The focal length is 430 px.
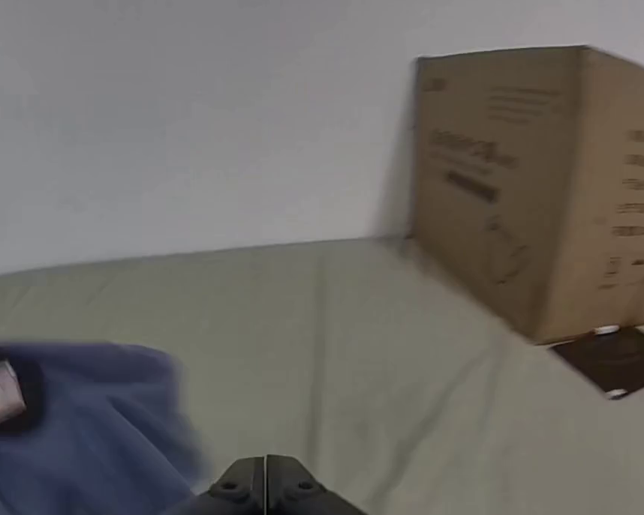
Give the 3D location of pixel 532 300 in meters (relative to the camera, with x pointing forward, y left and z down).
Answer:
(0.702, -0.375, 0.071)

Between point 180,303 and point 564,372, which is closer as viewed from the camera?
point 564,372

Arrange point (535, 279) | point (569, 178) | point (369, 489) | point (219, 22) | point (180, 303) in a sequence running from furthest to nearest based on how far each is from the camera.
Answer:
point (219, 22)
point (180, 303)
point (535, 279)
point (569, 178)
point (369, 489)

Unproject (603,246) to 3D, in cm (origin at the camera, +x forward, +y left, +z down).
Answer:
(64.4, -49.0, -2.7)

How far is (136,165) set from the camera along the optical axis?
0.990 meters

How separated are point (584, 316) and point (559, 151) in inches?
11.85

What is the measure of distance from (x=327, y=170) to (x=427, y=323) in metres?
0.531

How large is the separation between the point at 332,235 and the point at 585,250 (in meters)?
0.684

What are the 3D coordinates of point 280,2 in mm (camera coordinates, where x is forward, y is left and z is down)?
(933, 83, -630)

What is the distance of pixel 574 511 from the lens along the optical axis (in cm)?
36.8

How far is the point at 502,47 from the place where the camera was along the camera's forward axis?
108.7 centimetres

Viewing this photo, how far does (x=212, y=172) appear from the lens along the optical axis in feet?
3.429

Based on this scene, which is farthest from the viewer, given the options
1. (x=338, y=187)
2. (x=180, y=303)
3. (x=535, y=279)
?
(x=338, y=187)

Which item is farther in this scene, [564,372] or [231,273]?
[231,273]

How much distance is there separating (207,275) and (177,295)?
4.40 inches

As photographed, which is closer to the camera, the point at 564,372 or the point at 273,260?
the point at 564,372

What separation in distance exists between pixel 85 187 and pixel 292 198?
1.793 feet

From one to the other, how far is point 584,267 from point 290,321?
0.530 m

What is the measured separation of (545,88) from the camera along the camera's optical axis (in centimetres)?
62.1

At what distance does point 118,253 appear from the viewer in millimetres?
1052

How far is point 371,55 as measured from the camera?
1.031 metres

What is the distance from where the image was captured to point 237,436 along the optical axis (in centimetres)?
48.6

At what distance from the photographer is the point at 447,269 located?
994 millimetres
